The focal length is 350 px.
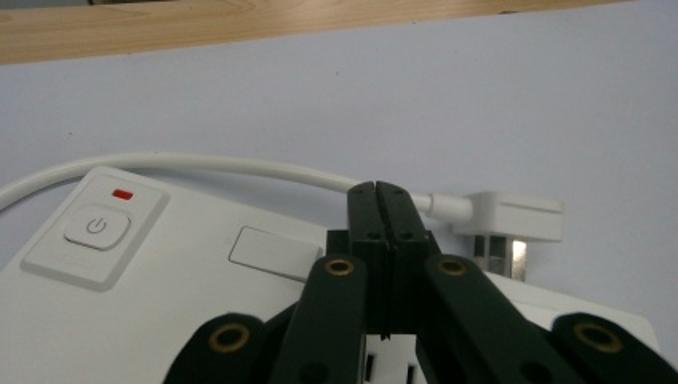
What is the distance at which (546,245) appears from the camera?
0.168m

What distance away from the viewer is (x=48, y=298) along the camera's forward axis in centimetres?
10.1

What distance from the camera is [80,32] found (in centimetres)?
24.3

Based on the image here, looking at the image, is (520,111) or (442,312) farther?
(520,111)

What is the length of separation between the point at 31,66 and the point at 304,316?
22.4 centimetres

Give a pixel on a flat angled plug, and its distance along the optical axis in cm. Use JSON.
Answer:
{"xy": [512, 218], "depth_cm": 13.2}

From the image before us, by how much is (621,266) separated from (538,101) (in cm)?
12.0

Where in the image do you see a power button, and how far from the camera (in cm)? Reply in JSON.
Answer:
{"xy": [95, 226], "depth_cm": 11.2}

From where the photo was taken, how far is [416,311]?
79mm

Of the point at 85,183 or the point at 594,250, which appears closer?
the point at 85,183

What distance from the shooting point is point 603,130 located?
0.749 ft

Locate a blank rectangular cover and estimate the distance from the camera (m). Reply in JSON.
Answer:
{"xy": [271, 253], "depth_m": 0.117}

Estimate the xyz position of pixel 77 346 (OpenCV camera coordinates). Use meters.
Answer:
(-0.072, 0.042, 0.095)

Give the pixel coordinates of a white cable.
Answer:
(208, 165)

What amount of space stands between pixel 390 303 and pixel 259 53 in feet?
0.637

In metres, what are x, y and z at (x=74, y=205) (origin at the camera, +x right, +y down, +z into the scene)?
(-0.089, 0.004, 0.116)

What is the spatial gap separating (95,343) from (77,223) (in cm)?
4.0

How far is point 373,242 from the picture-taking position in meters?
0.077

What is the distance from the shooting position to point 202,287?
109mm

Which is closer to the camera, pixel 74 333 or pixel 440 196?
pixel 74 333

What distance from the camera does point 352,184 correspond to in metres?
0.142
